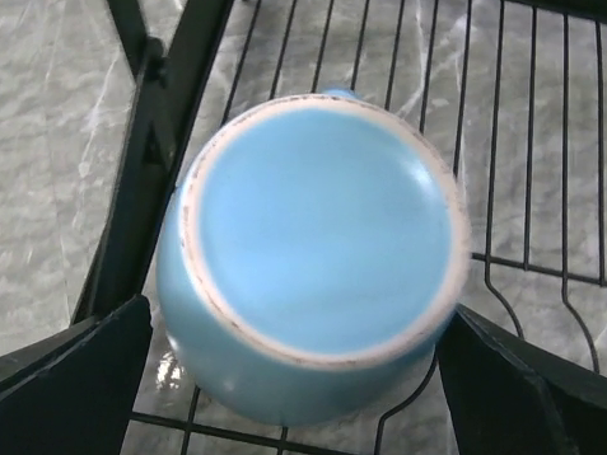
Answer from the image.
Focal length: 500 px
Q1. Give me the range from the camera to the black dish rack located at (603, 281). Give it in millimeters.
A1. ~240mm

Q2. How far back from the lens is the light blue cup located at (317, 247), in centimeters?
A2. ~9.6cm

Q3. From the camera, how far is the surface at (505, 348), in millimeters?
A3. ~101mm

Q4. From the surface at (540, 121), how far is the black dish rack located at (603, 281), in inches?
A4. ~3.6in

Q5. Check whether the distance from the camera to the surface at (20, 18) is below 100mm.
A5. no

